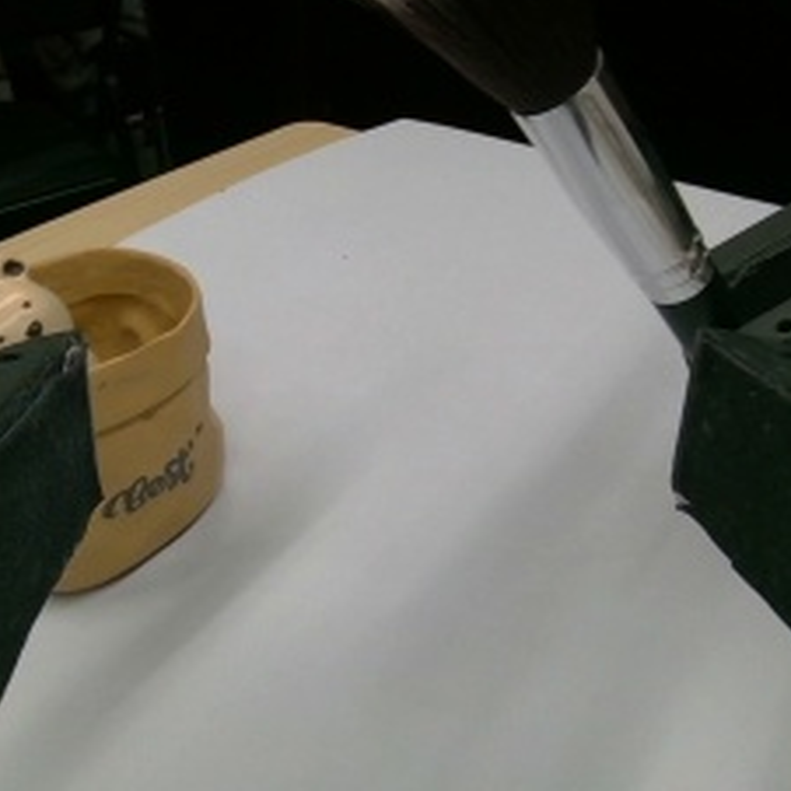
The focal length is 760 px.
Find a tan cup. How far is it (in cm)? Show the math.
Position in the image: (124, 292)
Edge pixels: (119, 251), (143, 558)
Size in pixels = √((143 − 119)² + (558 − 251)²) = 308 px
True size ≈ 9.9 cm
Depth = focal length × true size ÷ size in pixels = 760 × 9.9 ÷ 308 = 24.4 cm
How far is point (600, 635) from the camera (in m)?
0.220
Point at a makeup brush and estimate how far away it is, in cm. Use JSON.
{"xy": [491, 5], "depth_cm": 9.5}
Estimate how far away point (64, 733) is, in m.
0.198
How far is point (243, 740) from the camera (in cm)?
19.6
